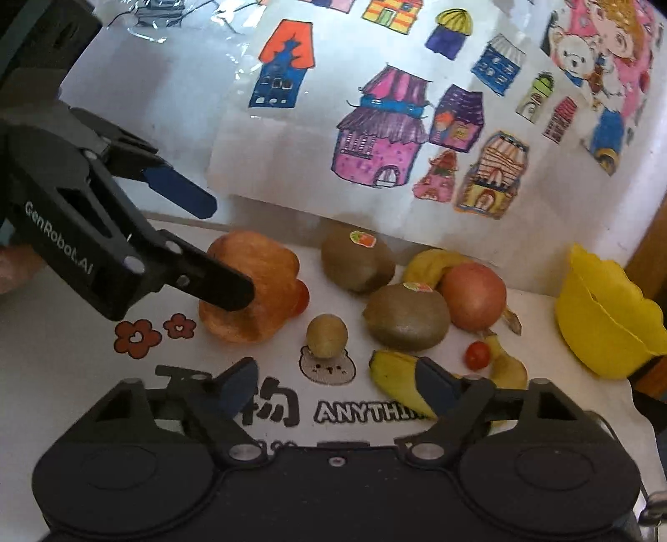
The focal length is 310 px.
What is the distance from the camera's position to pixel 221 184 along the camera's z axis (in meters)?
0.24

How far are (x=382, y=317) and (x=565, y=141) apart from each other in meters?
0.31

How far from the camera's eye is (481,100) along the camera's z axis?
22.5 centimetres

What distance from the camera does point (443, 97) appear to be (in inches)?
8.64

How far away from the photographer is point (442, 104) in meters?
0.22

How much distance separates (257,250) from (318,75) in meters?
0.15

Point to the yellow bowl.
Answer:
(605,317)

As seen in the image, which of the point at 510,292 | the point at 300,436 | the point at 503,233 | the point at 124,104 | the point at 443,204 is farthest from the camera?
the point at 510,292

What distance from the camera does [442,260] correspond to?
299 mm

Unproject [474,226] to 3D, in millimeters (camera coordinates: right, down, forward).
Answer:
(152, -66, 314)

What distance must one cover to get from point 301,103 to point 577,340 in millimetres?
396

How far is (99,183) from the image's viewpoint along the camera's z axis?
3.66 inches

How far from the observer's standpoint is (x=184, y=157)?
22.1cm

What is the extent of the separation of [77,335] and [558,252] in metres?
0.55

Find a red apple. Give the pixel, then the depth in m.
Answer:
(475,301), 0.247 m

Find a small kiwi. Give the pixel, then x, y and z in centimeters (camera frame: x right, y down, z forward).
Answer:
(327,336), at (-0.5, 3.0, 18.9)

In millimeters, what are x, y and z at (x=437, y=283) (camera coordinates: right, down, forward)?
(95, -3, 284)

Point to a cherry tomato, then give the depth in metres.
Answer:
(477,355), 0.225 metres

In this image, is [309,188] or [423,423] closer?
[423,423]

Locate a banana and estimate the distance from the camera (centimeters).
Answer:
(398, 377), 18.1 centimeters

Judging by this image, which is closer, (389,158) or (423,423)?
(423,423)

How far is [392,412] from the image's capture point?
0.593 feet
